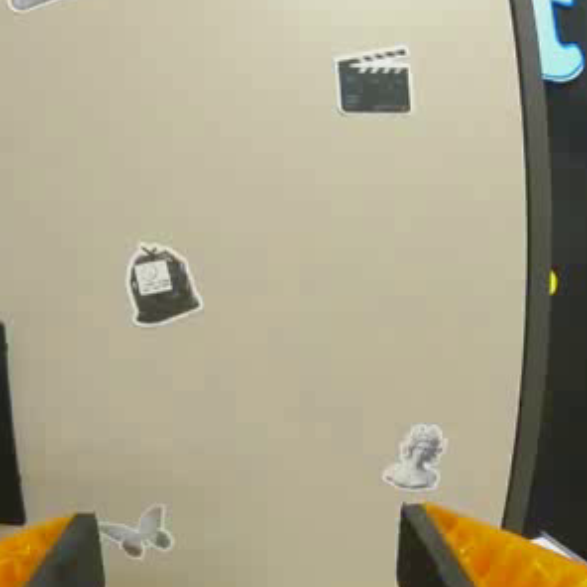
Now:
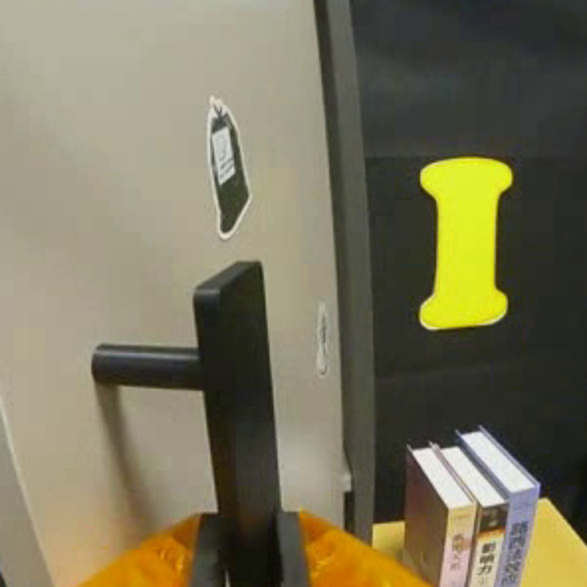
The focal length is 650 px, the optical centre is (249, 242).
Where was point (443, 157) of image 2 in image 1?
hidden
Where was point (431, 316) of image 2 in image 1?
hidden
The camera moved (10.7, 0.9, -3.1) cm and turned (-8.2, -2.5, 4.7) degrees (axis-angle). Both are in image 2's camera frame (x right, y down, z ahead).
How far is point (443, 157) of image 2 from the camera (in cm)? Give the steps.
Same point in image 1: hidden, so can't triangulate
Depth ~ 99.7 cm
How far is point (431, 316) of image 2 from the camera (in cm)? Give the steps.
Same point in image 1: hidden, so can't triangulate
Depth ~ 103.7 cm
